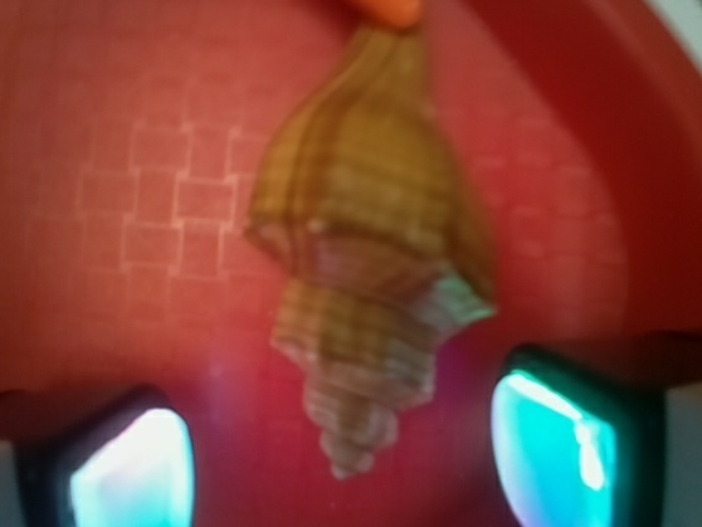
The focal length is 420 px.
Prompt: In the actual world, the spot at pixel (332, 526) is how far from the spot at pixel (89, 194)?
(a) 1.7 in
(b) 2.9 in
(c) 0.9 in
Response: b

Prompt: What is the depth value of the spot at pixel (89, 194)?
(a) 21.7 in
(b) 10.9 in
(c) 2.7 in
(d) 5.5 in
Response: c

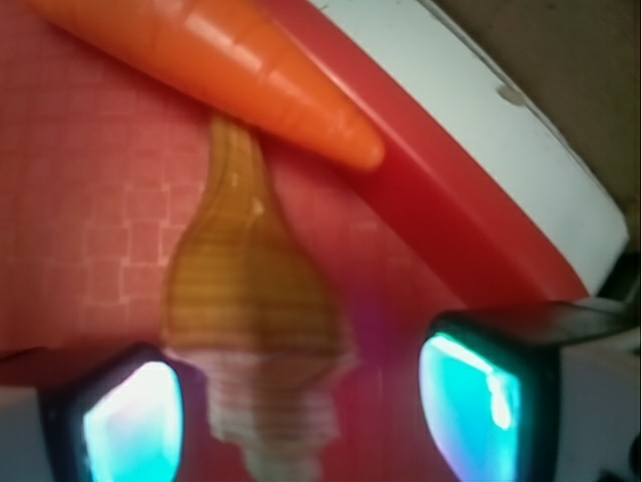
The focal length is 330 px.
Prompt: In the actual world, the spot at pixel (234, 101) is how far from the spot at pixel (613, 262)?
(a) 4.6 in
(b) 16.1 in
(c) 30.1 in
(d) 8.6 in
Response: a

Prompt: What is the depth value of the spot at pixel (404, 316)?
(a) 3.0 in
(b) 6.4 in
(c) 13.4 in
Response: a

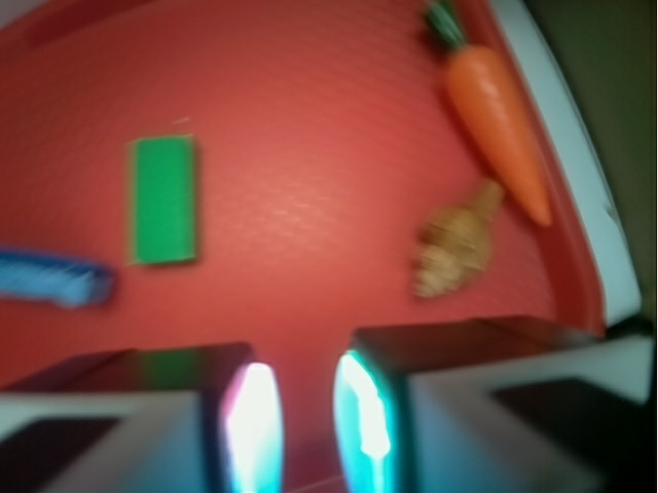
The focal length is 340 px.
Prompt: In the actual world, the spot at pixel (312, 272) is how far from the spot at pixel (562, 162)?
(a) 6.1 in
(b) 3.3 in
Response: a

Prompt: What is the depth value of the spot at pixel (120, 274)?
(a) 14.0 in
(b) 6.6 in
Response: b

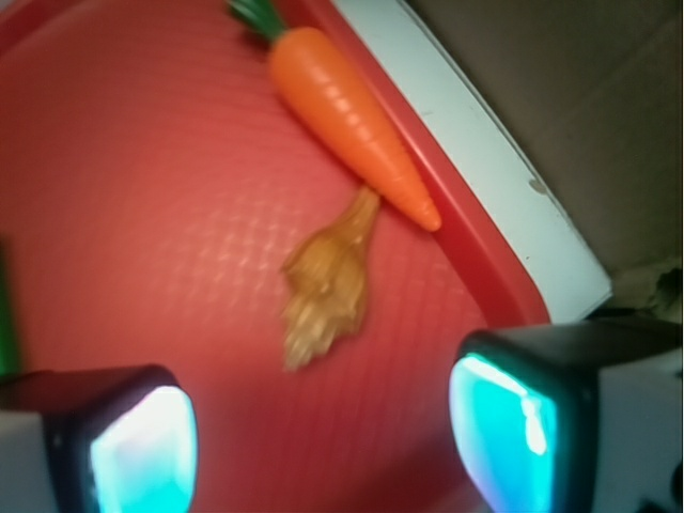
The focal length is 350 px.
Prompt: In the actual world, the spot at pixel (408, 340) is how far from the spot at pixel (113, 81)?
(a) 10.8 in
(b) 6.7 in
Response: b

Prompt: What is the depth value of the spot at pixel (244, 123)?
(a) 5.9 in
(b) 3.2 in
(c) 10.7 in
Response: a

